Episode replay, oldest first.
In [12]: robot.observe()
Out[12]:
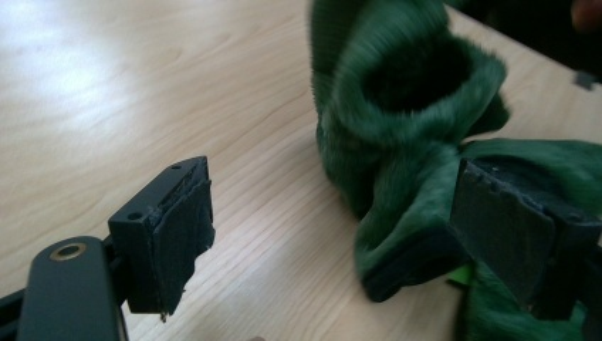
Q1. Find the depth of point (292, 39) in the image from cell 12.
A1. About 11.3 in.

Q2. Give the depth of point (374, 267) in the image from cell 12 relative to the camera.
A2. About 5.6 in.

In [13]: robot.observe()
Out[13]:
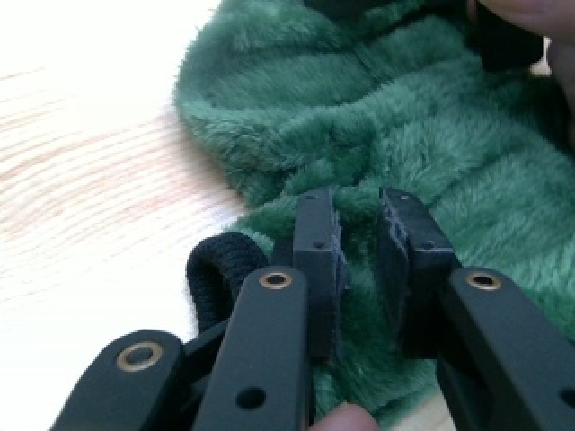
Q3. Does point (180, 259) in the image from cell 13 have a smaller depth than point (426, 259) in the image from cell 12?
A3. Yep.

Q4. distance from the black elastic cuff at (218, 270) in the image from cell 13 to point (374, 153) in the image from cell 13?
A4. About 2.0 in.

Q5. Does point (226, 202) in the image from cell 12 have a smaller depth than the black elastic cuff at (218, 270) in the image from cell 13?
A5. Nope.

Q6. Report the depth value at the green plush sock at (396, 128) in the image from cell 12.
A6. About 5.5 in.

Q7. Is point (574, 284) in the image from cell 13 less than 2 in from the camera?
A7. Nope.

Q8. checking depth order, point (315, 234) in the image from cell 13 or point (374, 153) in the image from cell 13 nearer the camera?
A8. Point (315, 234) in the image from cell 13.

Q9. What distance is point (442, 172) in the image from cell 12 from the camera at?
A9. About 5.6 in.

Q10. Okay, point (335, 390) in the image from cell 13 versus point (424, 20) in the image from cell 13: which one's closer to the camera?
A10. Point (335, 390) in the image from cell 13.

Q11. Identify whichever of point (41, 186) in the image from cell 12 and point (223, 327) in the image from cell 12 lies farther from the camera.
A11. Point (41, 186) in the image from cell 12.

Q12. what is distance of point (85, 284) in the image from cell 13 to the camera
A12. About 3.9 in.

